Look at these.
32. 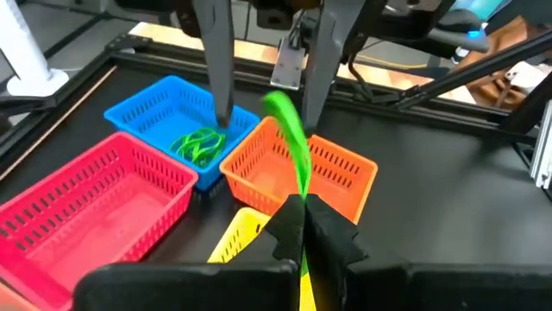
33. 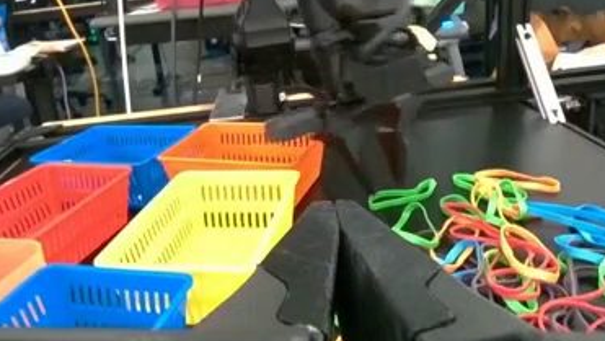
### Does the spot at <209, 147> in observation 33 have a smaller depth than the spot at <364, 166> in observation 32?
nope

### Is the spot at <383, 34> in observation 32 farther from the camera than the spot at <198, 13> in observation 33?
nope

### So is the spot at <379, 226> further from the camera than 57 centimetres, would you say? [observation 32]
nope

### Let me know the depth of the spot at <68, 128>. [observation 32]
37.6 centimetres

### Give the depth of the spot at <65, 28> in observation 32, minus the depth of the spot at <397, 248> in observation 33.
197.3 centimetres

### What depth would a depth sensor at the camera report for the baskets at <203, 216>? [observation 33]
48.5 centimetres

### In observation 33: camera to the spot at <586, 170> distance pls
53.8 centimetres

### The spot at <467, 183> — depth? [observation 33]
52.4 centimetres

